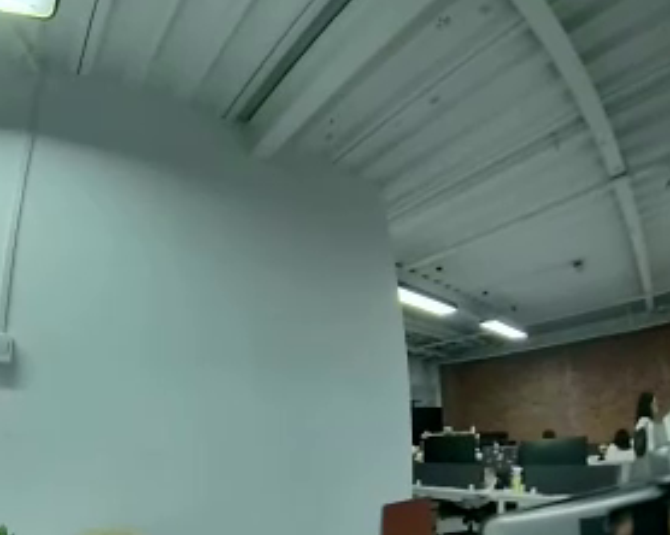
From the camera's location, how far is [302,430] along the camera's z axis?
143.7 centimetres

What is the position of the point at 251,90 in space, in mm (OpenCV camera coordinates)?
(-343, -873, 1766)

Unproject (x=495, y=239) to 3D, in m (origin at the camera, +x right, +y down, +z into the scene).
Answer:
(1.399, -0.271, 3.449)

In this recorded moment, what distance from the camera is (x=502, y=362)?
574.8cm

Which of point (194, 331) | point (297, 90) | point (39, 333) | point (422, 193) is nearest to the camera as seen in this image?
point (39, 333)

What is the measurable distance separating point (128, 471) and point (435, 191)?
2.60 m

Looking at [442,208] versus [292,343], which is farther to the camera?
[442,208]

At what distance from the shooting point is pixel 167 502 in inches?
36.45

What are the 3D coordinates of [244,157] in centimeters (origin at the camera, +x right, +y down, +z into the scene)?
(-41.1, -55.2, 180.9)

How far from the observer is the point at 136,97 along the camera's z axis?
1.51 m

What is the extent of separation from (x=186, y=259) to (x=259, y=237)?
1.299 feet

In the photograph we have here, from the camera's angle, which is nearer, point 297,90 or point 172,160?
point 172,160

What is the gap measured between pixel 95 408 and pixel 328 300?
1.20 metres

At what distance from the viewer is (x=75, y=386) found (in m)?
0.86

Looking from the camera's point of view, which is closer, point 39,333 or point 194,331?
point 39,333

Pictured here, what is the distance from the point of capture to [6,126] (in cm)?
102.0

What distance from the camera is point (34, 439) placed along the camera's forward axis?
0.71m

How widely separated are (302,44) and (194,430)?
1.66 m

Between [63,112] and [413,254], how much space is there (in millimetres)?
3001

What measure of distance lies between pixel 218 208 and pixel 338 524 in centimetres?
149.3

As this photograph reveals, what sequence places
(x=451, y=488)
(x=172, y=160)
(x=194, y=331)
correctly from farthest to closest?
(x=451, y=488), (x=172, y=160), (x=194, y=331)

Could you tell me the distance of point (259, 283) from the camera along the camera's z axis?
155.4 cm

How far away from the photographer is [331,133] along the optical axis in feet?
7.14
